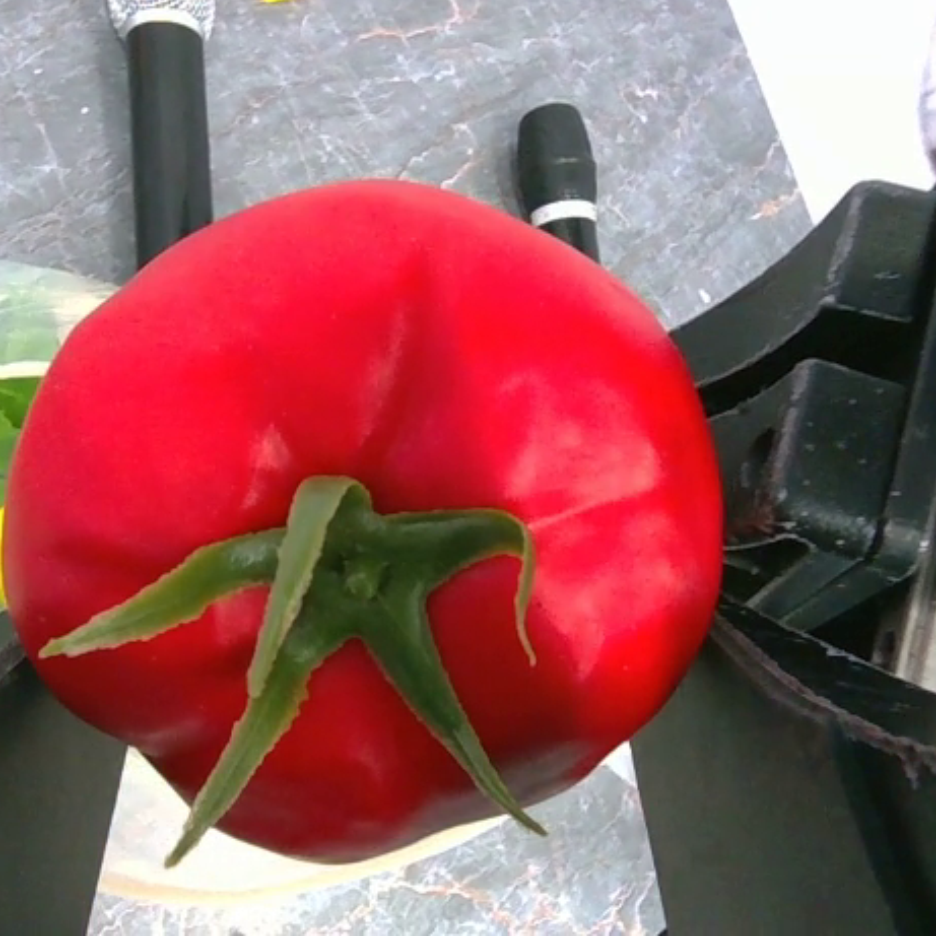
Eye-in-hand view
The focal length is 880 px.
What's the red toy tomato @ (368, 409)'s width?
Answer:
77 millimeters.
Depth reading at the red toy tomato @ (368, 409)?
Answer:
85 millimeters.
